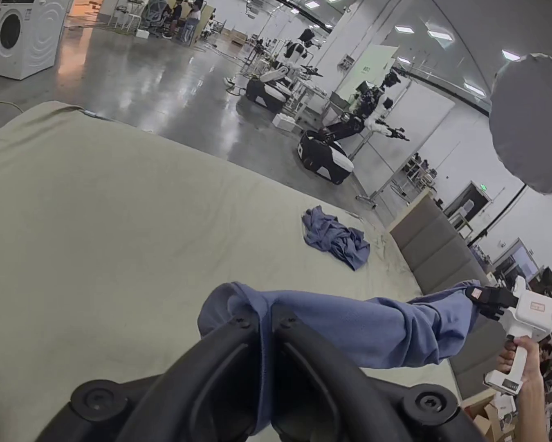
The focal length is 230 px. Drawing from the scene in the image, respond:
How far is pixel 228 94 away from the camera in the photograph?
3.206 meters

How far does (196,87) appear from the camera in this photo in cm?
277.6

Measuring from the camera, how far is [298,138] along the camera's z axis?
11.104ft

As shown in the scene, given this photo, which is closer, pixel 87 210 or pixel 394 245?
pixel 87 210

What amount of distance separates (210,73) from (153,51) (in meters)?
1.233

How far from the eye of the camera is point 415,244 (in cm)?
121.8

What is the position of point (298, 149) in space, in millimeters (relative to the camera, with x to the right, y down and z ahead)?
(292, -912, 2894)

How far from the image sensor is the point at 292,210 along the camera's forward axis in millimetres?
937

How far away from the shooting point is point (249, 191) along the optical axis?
2.834 feet

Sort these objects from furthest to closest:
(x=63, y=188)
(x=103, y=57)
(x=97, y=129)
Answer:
(x=103, y=57), (x=97, y=129), (x=63, y=188)

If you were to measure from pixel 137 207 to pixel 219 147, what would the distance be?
1.552m

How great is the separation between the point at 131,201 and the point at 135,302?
0.277 m

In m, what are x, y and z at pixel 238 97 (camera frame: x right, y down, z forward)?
(-0.597, -1.984, 3.347)

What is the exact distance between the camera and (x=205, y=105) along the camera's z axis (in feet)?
8.051

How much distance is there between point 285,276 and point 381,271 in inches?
22.71

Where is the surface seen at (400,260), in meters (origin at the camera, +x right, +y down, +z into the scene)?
(0.717, 0.231, 1.207)

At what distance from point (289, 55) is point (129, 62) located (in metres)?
2.461

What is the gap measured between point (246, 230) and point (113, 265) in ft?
1.303

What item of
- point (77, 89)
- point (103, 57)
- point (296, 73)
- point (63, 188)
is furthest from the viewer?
point (296, 73)

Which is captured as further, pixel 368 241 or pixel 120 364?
pixel 368 241

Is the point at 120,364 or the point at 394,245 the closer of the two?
the point at 120,364

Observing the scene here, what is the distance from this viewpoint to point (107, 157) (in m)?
0.571

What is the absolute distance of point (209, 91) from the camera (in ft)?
9.467
